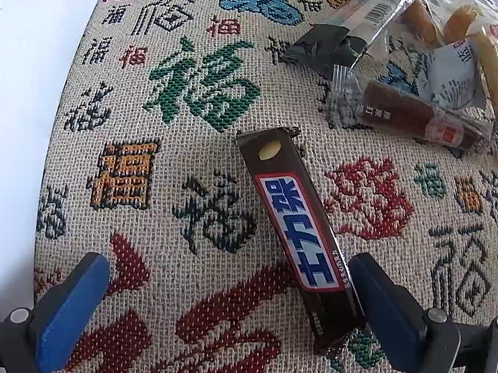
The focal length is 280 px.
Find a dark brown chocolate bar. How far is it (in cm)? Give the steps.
Pixel: (282, 180)
Opposite edges: (281, 243), (330, 225)
Apparent size = sqrt((330 - 281)^2 + (243 - 225)^2) = 52 px
Physical size ≈ 2.0 cm
Depth = focal length * physical size / apparent size = 280 * 2.0 / 52 = 10.8 cm
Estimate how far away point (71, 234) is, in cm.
11.8
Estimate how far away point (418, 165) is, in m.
0.129
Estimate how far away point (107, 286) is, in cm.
10.3
